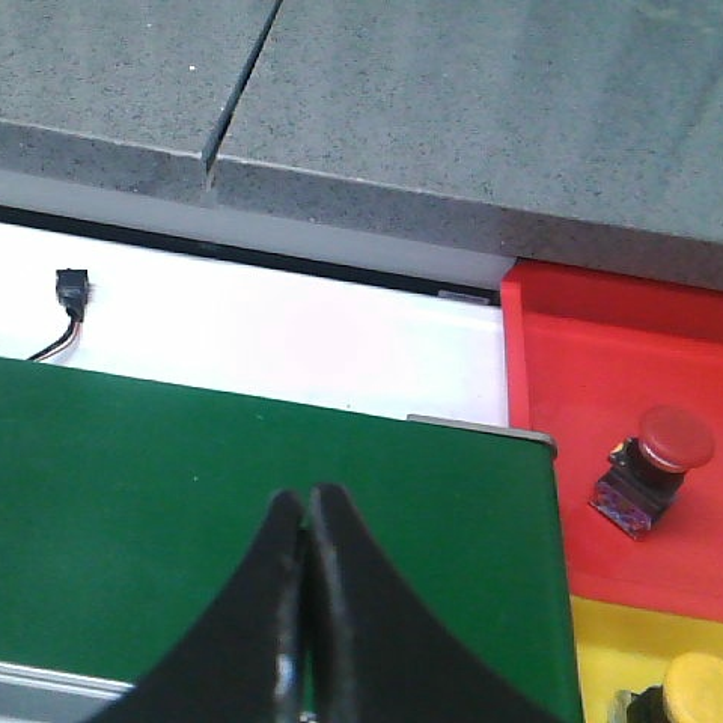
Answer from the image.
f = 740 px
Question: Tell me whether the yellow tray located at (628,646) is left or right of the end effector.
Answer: right

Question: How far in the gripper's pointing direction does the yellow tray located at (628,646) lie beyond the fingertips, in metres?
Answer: 0.21

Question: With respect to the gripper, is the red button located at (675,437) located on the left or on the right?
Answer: right

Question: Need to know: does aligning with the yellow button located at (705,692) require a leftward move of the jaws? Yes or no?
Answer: No.

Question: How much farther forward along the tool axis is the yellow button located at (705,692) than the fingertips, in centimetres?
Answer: 13

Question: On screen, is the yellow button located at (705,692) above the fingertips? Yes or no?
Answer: No.

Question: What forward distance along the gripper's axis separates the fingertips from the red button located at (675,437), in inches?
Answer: 10

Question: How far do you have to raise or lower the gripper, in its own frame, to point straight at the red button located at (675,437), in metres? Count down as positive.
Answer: 0.11

